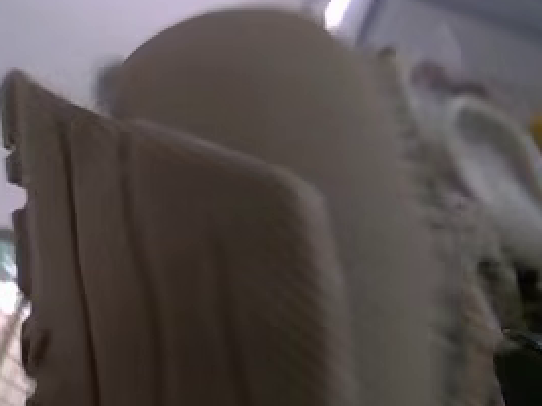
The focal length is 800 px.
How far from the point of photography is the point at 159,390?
0.090 meters

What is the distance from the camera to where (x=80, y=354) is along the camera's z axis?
0.094 metres

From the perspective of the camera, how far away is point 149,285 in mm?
100

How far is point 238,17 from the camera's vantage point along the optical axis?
0.364ft
